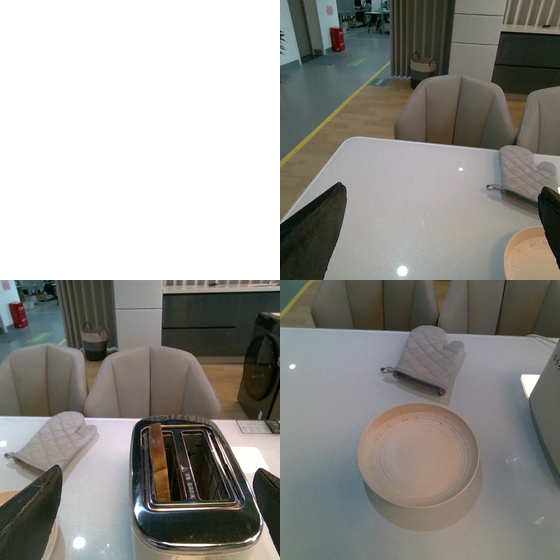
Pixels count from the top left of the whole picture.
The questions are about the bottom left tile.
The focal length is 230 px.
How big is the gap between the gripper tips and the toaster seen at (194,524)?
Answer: roughly 17.8 cm
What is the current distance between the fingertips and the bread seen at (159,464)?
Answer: roughly 21.2 cm
